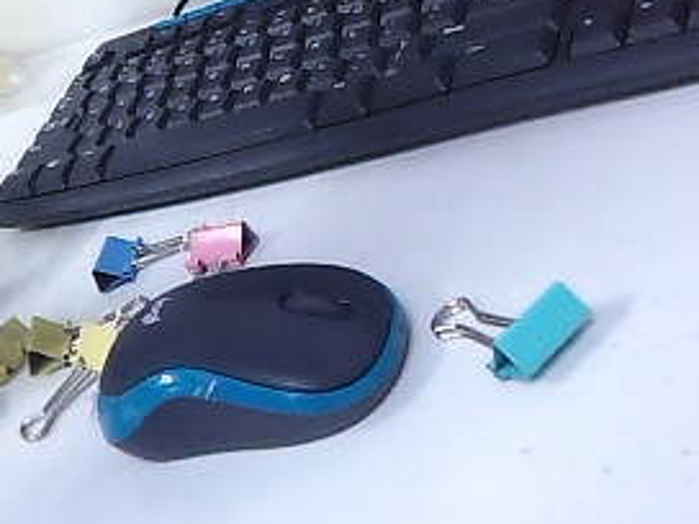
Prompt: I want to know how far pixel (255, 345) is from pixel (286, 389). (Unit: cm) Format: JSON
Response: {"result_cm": 1.5}

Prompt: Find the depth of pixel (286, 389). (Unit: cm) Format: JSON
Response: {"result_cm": 32.0}

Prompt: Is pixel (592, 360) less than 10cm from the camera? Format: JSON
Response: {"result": false}

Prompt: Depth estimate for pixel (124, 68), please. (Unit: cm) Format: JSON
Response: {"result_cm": 59.0}

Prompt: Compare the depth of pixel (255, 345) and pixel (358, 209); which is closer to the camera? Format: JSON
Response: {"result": "pixel (255, 345)"}

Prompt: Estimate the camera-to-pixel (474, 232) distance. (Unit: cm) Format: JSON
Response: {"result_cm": 37.7}

